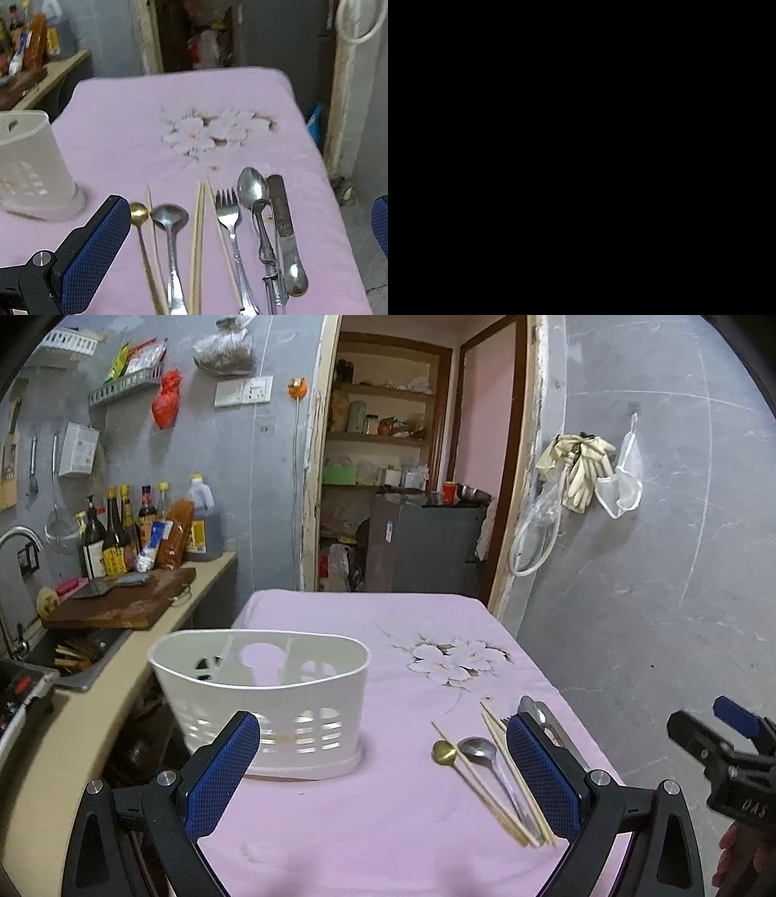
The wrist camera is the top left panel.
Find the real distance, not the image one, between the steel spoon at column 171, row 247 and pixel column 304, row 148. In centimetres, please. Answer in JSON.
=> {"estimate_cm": 23}
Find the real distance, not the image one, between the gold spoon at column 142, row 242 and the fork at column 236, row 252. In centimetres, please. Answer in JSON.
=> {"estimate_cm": 10}
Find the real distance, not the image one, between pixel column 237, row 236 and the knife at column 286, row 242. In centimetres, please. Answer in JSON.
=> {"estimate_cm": 5}
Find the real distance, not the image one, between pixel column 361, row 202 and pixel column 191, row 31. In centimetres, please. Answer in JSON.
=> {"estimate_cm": 151}
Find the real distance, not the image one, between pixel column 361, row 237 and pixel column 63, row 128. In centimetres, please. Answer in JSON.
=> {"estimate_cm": 113}
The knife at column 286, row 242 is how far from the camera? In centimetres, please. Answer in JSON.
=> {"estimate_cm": 27}
